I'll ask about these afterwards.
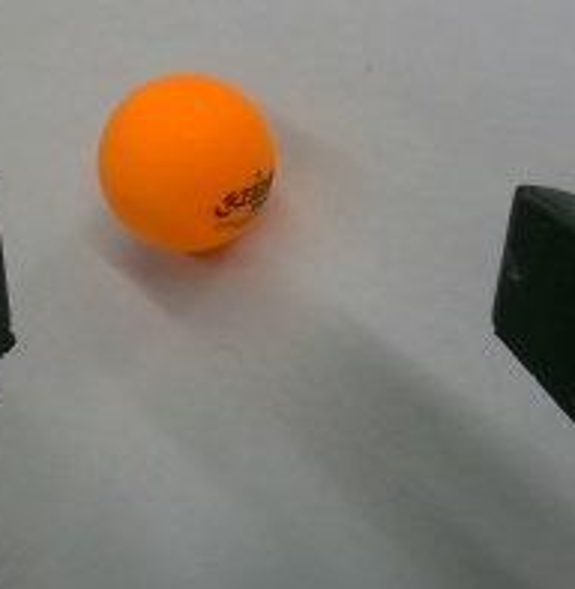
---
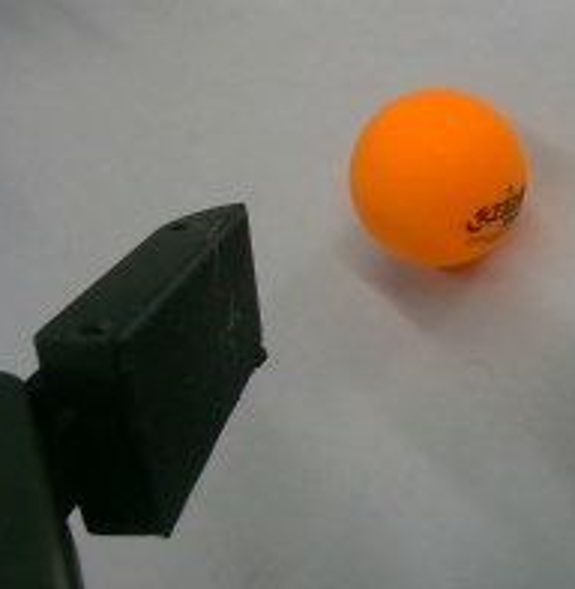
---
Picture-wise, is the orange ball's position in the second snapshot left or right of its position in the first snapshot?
right
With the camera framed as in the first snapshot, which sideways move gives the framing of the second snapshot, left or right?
left
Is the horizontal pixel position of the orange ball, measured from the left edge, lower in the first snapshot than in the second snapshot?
yes
